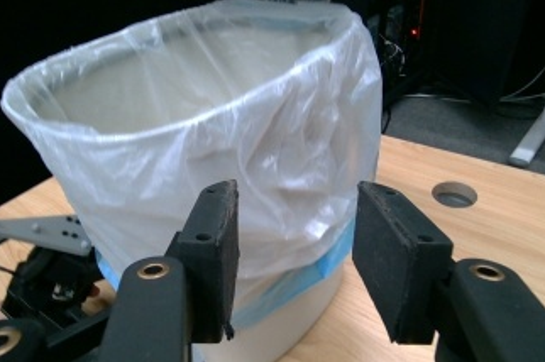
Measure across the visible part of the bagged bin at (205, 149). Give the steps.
True size ≈ 28.4 cm
Opposite edges: (153, 19), (327, 303)
Size in pixels = √((327 - 153)² + (303 - 19)²) = 333 px
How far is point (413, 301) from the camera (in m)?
0.079
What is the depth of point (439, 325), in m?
0.076
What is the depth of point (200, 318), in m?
0.080
